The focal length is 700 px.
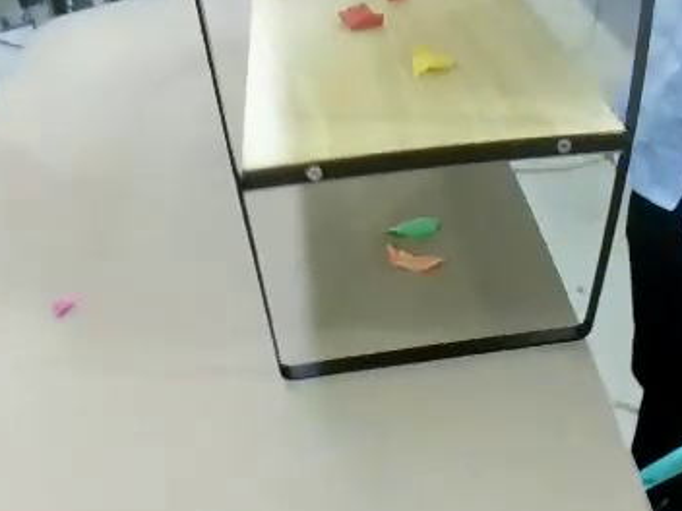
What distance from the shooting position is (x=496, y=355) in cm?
44.2

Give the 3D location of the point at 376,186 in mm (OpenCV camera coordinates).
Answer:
(30, -59, 596)

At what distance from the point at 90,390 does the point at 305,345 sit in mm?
153

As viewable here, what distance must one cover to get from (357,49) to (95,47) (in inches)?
24.30

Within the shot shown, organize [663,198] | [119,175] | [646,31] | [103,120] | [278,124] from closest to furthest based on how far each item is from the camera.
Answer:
[646,31]
[278,124]
[663,198]
[119,175]
[103,120]

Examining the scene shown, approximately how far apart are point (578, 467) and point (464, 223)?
232 mm

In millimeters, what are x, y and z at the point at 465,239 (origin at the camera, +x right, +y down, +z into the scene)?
(96, -14, 535)

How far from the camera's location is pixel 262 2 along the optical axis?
51.8 cm

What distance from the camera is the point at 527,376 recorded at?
0.43 meters

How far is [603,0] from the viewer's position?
8.402 ft

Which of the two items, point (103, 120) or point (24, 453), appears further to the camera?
point (103, 120)

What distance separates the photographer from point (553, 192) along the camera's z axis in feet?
6.12

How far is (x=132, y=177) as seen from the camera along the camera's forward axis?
0.65 meters

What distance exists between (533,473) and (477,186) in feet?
0.91

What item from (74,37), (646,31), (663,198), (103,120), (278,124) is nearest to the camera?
(646,31)

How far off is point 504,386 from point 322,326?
13.2 cm

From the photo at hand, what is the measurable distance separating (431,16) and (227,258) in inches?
9.38

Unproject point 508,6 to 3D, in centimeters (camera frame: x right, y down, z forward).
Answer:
(11.8, -18.3, 47.6)

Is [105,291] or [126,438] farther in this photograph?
[105,291]

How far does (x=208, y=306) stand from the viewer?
19.91 inches

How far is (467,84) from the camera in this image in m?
0.39

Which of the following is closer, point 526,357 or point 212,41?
point 526,357

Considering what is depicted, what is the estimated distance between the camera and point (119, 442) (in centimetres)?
42.1
